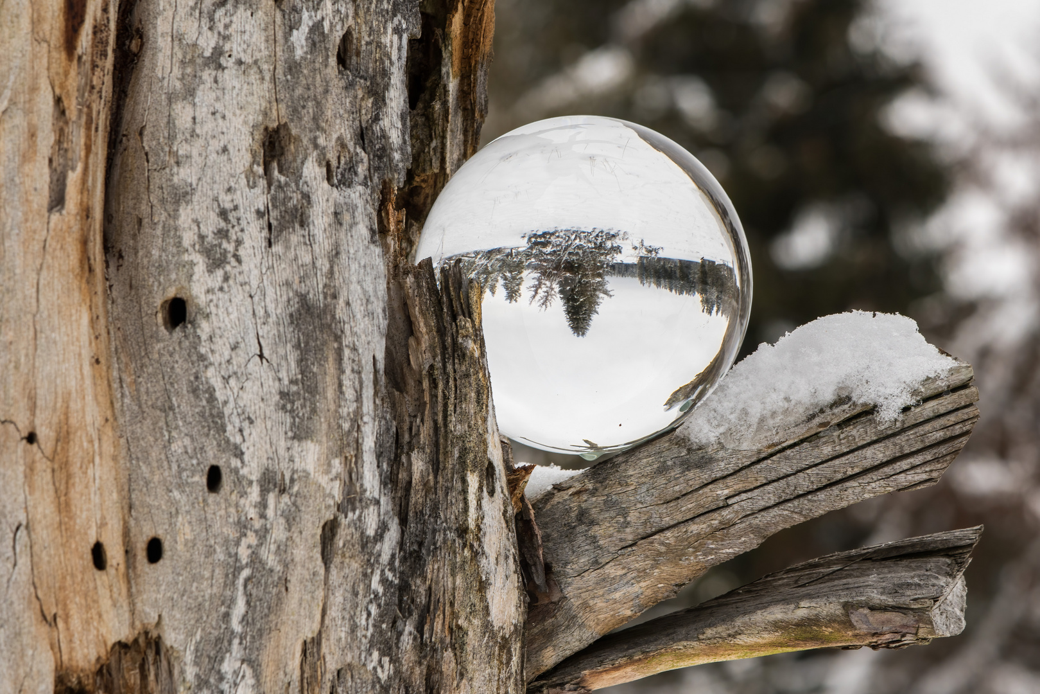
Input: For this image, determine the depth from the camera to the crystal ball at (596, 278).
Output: 0.253 m
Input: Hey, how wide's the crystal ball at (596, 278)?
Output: 0.079 m
